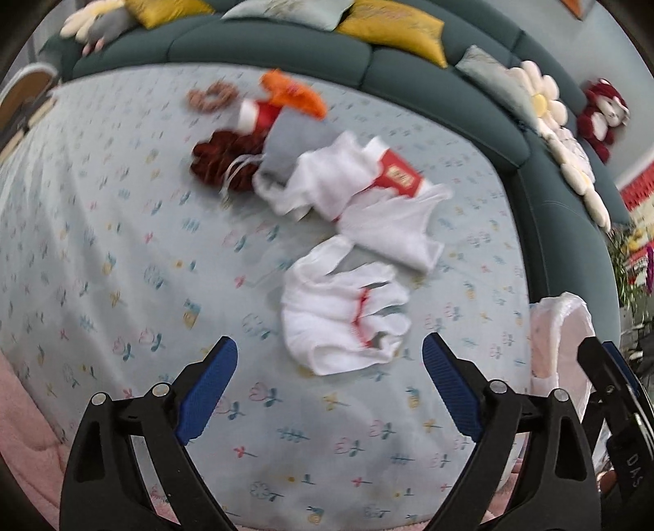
Comparing how far the red-and-white paper cup at pixel <398, 175> and the spot at <537, 231> are from the camera, the farther is the spot at <537, 231>.
From the viewpoint of this photo, the dark red scrunchie at pixel <220, 161> is 20cm away.
The camera depth at the grey pouch at pixel <294, 143> is 22cm.
Comparing the orange wrapper at pixel <294, 95> and the spot at <204, 93>, the more distant object is the spot at <204, 93>.
The image puts the white cloth at pixel <392, 233> at a depth of 23cm.
The camera sees the flower-print tablecloth at pixel <122, 244> at a depth of 17cm.
Going straight from the grey pouch at pixel <294, 143> to the red-and-white paper cup at pixel <398, 175> covers 11cm.
